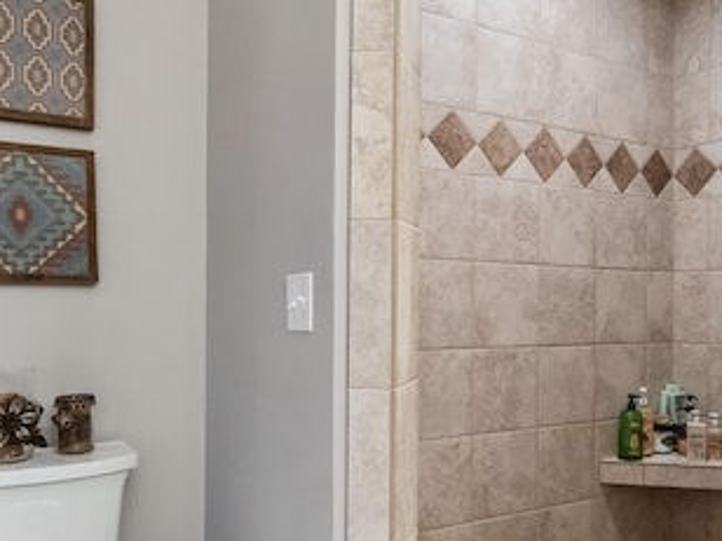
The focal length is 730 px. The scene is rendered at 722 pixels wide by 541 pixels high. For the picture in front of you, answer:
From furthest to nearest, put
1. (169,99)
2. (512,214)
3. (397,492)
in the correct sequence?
(512,214), (169,99), (397,492)

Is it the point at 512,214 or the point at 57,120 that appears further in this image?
the point at 512,214

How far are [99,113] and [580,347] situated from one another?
2000 millimetres

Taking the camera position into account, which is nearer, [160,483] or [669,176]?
[160,483]

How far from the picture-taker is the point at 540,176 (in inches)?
115

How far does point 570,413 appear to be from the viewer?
9.64 feet

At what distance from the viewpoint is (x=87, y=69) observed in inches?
82.2

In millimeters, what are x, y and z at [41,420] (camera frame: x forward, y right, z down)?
(1966, -851, 407)

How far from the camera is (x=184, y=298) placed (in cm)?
217

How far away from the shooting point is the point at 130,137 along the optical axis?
7.05ft

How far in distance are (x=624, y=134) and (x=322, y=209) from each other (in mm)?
2145

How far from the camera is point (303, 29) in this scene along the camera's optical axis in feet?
5.28

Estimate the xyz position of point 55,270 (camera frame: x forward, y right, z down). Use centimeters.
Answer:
(201, -81, 1)

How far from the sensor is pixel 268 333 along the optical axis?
5.70 feet

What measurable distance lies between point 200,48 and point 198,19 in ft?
0.26

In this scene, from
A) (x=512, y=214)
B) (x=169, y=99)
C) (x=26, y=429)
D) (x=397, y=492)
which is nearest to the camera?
(x=397, y=492)

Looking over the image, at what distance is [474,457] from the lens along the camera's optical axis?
107 inches

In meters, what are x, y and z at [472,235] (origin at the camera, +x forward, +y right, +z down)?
(2.77, 0.43, -0.13)

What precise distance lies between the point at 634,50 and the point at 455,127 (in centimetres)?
105

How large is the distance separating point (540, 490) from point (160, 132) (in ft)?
6.36

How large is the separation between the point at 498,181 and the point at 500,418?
3.01ft

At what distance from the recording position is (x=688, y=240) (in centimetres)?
320

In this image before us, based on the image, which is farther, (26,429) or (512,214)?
(512,214)
